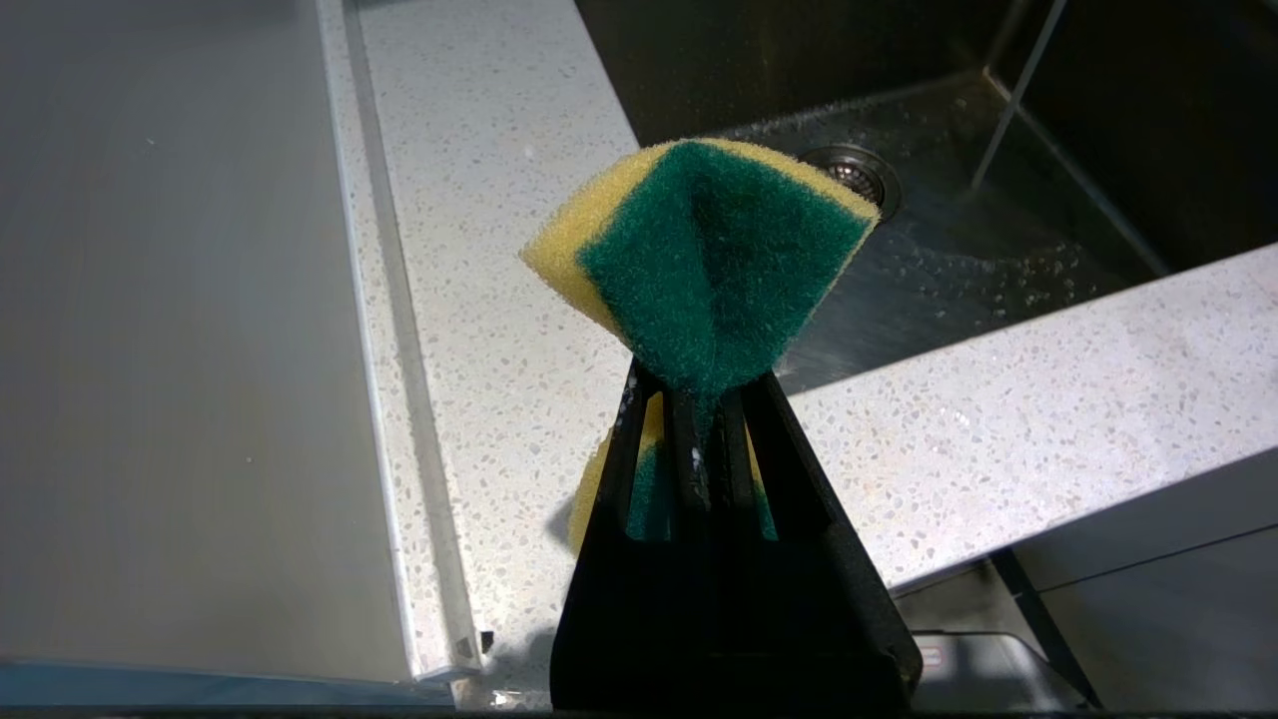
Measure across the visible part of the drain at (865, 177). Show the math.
Actual size ≈ 9.7 cm
Endpoints: (824, 147), (899, 201)
Size in pixels = √((899 - 824)² + (201 - 147)²) = 92 px
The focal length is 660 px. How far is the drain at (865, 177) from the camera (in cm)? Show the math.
Distance = focal length × actual size / size in pixels = 660 × 9.7 / 92 = 69.6 cm
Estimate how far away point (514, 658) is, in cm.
27.4
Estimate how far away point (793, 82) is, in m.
0.687
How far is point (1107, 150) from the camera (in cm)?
65.1
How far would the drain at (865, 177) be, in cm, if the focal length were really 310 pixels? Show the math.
Distance = focal length × actual size / size in pixels = 310 × 9.7 / 92 = 32.7 cm
